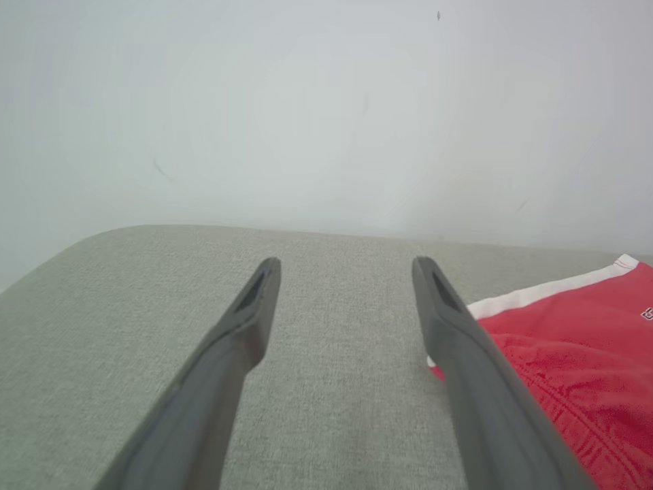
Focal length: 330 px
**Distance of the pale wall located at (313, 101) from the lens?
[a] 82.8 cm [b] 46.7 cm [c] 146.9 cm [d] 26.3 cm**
b

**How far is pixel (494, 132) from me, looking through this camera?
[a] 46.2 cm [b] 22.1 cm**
a

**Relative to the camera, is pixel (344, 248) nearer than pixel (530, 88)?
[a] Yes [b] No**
a

